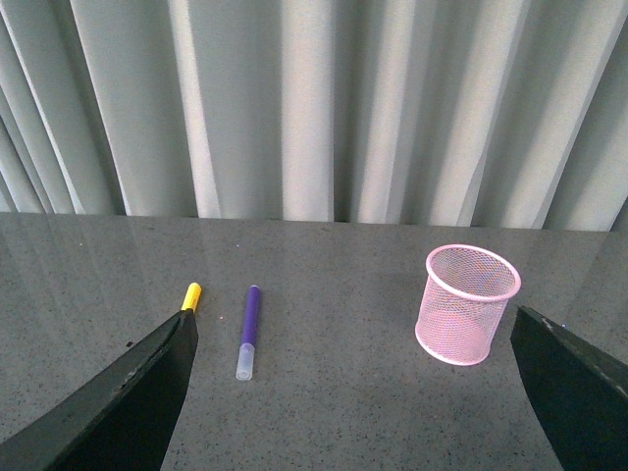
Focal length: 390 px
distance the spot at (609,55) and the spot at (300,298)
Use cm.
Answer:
51.7
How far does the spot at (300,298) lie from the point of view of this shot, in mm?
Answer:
496
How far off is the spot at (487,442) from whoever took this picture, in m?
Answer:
0.334
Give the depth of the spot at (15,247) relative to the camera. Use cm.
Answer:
58.9
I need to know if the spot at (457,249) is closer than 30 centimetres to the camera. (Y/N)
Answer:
N
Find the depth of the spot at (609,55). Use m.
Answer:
0.512
